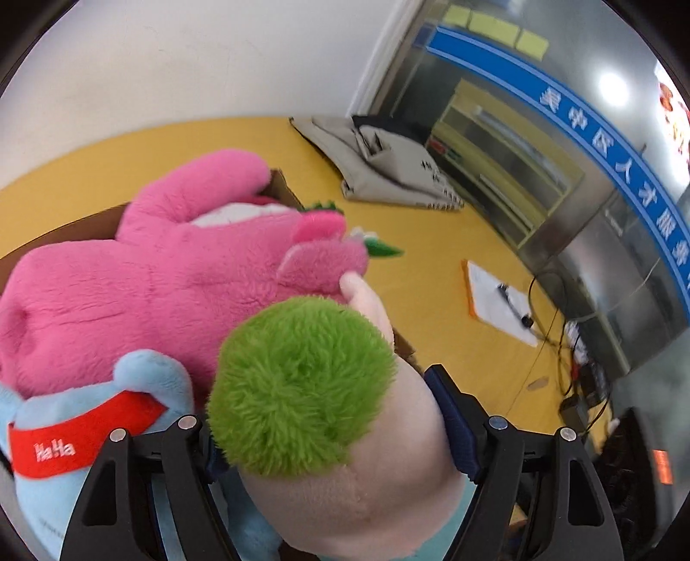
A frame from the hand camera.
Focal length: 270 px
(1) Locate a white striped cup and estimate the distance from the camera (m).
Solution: Can't see any white striped cup
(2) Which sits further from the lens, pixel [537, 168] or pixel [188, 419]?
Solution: Pixel [537, 168]
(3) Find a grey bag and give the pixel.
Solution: [388, 168]
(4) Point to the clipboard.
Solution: [500, 302]
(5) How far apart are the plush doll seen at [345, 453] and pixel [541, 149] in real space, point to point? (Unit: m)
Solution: 0.706m
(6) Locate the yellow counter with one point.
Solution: [431, 242]
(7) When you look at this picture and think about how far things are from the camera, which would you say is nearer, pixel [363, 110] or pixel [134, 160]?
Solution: Pixel [134, 160]
